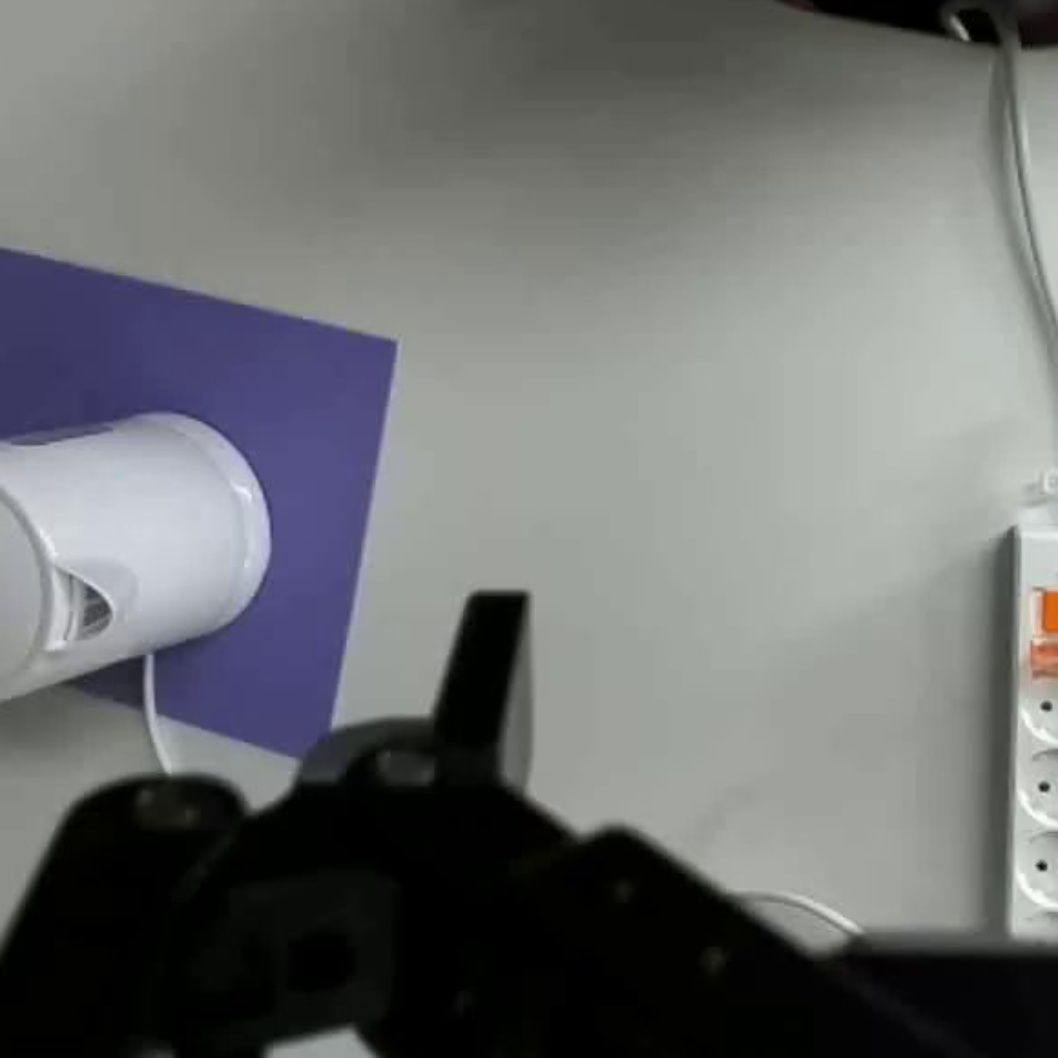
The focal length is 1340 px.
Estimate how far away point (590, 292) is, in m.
0.726
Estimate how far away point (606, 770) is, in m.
0.763
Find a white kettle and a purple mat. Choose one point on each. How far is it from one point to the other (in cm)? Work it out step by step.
White kettle: pixel (93, 551), depth ≈ 64.2 cm
Purple mat: pixel (321, 440), depth ≈ 77.5 cm
Offset in the image plane ≈ 9.7 cm
Depth offset = 77.5 - 64.2 = 13.3 cm
Straight-line distance = sqrt(offset in the image plane^2 + depth offset^2) = sqrt(9.7^2 + 13.3^2) = 16.5 cm
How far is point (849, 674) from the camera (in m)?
0.722
